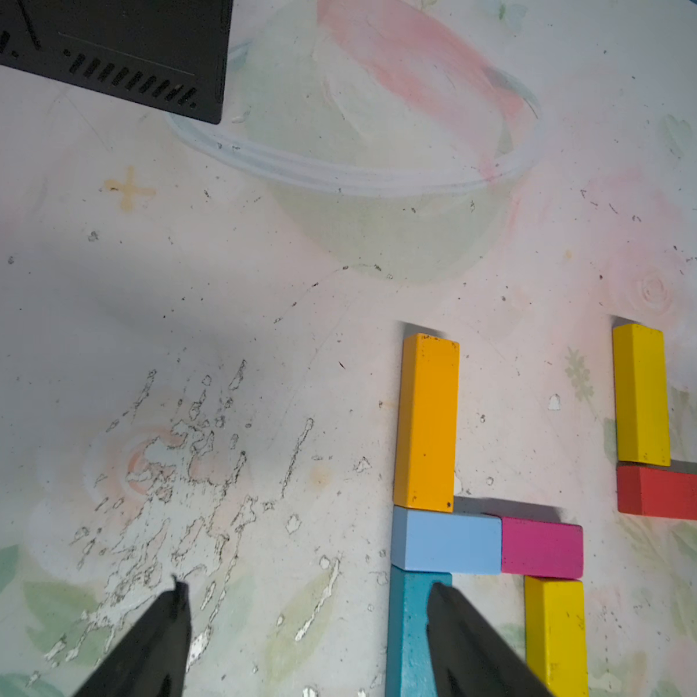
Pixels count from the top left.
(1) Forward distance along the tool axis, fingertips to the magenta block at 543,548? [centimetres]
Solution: 9.3 centimetres.
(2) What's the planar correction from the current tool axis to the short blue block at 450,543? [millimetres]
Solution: 73 millimetres right, 85 millimetres down.
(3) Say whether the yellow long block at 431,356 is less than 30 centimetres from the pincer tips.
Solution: Yes.
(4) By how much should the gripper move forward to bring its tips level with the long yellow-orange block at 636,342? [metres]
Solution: 0.185 metres.
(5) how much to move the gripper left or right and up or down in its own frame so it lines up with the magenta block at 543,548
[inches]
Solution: 5.2 inches right, 4.0 inches down.
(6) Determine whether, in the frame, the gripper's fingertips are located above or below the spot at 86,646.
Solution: Above.
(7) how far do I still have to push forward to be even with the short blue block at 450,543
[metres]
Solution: 0.082 metres.
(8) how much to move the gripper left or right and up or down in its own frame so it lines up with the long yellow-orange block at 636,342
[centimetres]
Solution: 22.5 centimetres right, 2.2 centimetres down.
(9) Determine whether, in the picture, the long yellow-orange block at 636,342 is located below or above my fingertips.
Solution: Above.
